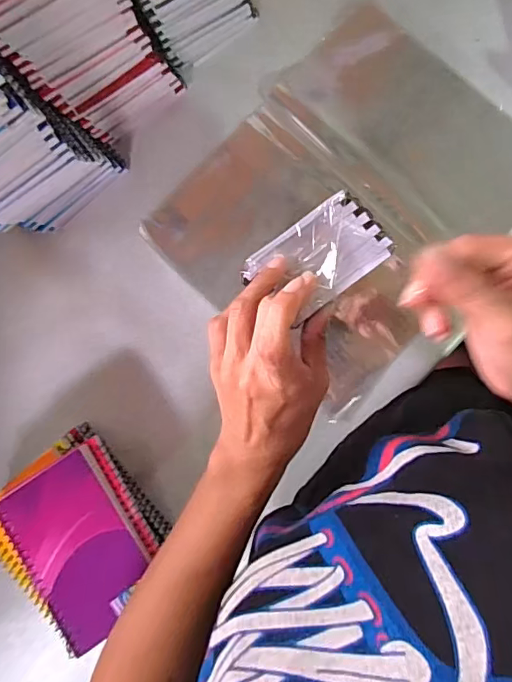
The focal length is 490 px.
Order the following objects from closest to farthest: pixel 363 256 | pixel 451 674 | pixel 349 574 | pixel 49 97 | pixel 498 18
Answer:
1. pixel 451 674
2. pixel 349 574
3. pixel 363 256
4. pixel 49 97
5. pixel 498 18

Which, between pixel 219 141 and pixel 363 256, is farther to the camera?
pixel 219 141

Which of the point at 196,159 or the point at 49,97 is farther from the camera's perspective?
the point at 196,159

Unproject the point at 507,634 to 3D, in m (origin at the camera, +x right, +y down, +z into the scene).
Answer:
(0.096, 0.106, 0.196)

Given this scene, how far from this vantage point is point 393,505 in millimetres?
254

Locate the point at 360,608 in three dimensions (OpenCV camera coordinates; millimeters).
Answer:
(47, 109, 228)

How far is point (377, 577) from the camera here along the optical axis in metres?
0.233

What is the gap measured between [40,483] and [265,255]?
0.246 m

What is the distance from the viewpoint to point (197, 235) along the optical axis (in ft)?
1.493

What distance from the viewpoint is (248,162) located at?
0.445m

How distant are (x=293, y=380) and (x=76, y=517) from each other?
0.229 m

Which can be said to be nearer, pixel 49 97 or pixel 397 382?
pixel 49 97

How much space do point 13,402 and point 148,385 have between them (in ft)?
0.386

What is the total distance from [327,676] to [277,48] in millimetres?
468

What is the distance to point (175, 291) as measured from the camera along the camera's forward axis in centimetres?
45.7

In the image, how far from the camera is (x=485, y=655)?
19.7 cm

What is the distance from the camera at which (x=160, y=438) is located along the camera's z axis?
461mm

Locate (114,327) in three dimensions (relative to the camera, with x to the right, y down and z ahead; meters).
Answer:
(-0.123, -0.021, 0.459)

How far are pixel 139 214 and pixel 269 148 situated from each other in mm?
136

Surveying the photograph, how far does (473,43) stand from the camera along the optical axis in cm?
40.6

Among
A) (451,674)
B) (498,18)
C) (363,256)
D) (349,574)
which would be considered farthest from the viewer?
(498,18)

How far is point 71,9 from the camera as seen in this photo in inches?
11.68

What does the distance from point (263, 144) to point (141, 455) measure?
0.300m
